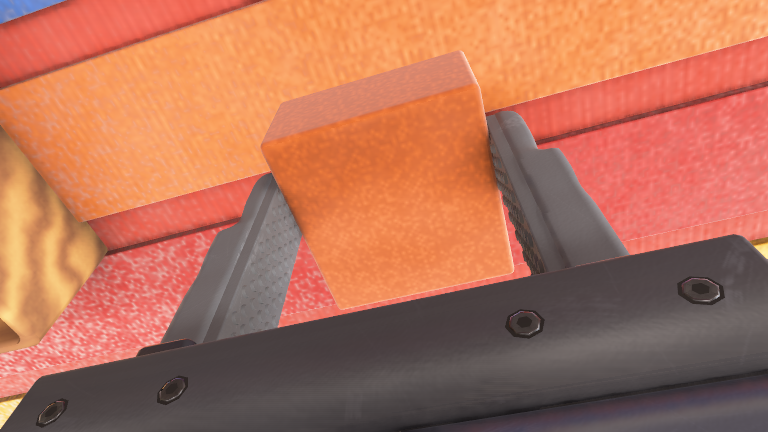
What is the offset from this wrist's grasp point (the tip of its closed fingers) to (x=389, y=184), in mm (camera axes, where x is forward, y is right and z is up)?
(-12, 0, -5)

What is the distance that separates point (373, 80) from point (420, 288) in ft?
0.237

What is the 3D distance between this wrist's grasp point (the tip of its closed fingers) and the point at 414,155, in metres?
0.019

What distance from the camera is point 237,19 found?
0.339 metres

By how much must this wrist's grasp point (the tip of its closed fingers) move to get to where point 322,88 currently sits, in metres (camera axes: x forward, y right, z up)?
(0.212, -0.049, 0.083)

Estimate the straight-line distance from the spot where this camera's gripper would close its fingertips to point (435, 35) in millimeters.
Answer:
225

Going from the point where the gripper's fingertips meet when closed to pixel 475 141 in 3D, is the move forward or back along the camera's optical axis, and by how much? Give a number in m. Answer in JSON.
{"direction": "back", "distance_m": 0.020}

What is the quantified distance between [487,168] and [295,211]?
0.060 metres

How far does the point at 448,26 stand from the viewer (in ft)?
1.121

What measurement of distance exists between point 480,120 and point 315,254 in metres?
0.069

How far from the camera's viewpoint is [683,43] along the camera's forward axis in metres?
0.349

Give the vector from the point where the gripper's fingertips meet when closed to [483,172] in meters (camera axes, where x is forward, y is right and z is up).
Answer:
(-0.014, 0.028, -0.002)

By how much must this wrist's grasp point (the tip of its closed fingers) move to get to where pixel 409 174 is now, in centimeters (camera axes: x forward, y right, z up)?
(-1.4, 0.6, -0.3)

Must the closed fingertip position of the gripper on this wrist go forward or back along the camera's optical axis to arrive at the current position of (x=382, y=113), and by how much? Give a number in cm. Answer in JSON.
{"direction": "back", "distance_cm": 2.4}

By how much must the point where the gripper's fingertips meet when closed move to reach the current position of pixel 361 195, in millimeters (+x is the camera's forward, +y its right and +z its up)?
(-10, -9, -9)

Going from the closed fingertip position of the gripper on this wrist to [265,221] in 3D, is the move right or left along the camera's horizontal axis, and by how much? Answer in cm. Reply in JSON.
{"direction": "left", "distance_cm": 3.4}

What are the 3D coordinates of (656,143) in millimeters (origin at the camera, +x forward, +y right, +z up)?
(394, 225, 60)

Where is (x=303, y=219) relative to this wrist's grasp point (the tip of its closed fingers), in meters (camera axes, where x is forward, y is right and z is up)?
(-0.004, -0.027, -0.016)

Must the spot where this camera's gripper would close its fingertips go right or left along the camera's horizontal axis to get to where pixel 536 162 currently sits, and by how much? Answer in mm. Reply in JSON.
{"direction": "right", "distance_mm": 34}

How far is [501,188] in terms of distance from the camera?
0.132m
